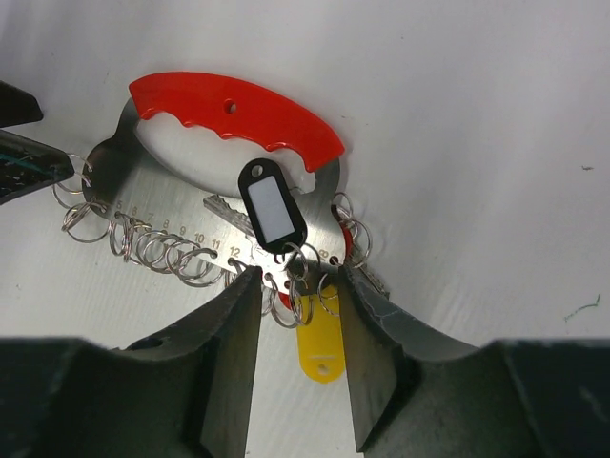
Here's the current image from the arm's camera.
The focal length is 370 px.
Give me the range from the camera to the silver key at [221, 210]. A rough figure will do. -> about 0.19 m
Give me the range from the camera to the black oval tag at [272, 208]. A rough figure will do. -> about 0.17 m
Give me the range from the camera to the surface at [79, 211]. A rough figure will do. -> about 0.21 m
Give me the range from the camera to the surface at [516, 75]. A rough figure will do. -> about 0.16 m
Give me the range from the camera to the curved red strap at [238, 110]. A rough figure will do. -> about 0.18 m
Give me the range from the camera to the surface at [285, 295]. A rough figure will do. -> about 0.18 m
